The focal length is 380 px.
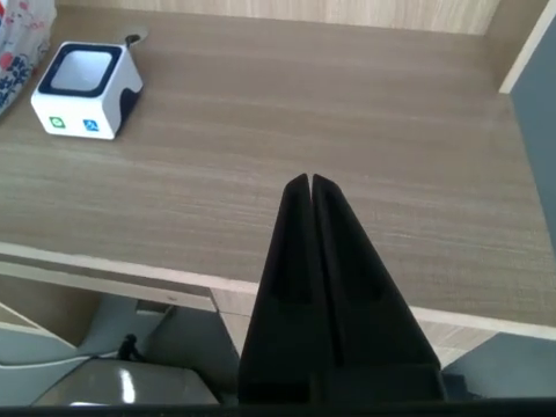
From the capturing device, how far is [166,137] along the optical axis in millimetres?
469

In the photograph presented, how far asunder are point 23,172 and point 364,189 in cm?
40.9

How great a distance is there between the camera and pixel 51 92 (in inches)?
18.11

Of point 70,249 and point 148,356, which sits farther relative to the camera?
point 148,356

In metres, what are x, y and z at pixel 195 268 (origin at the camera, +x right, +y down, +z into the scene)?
(-0.081, 0.059, 0.371)

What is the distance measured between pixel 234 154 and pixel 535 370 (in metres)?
1.048

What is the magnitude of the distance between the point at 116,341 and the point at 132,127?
71.5cm

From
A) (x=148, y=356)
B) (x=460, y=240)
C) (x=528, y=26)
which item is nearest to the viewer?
(x=460, y=240)

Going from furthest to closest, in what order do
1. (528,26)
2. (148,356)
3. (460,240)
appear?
(148,356) > (528,26) > (460,240)

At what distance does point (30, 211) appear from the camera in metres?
0.422

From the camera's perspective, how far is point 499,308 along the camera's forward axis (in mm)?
356

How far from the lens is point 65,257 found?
0.396 meters

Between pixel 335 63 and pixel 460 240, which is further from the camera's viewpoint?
pixel 335 63

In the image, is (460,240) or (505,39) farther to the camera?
(505,39)

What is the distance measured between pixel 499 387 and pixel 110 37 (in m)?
1.181

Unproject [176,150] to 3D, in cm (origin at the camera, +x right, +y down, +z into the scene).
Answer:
(-12.2, -7.1, 45.5)

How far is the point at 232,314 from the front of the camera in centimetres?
51.0

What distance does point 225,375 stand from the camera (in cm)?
93.5

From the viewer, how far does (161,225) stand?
15.74 inches

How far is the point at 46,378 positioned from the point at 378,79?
40.36 inches

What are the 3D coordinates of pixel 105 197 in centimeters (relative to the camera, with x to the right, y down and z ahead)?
(-19.4, -1.3, 42.4)

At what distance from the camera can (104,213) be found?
413 millimetres

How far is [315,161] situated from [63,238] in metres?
0.290
